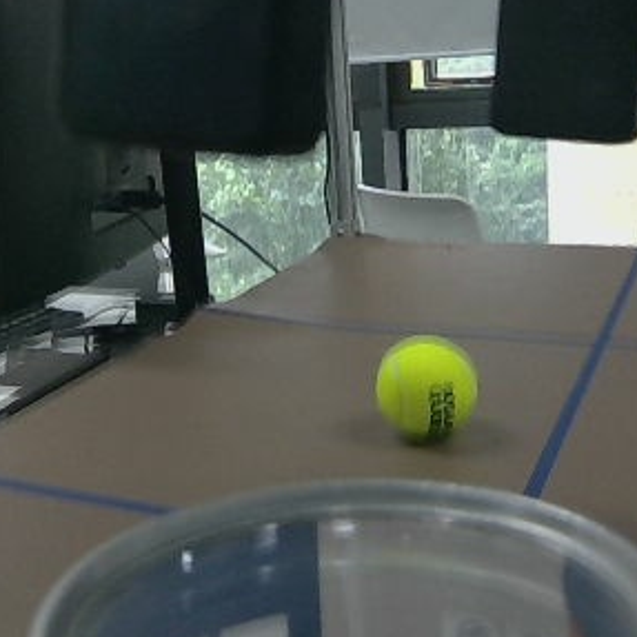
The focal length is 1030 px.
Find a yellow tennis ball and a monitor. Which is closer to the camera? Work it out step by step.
Yellow tennis ball: at (425, 387), depth ≈ 69.1 cm
Monitor: at (65, 216), depth ≈ 107.2 cm
Compare the depths: 69.1 < 107.2
Closer: yellow tennis ball
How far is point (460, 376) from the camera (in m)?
0.70
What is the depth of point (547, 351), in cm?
88.1
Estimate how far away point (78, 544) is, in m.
0.59
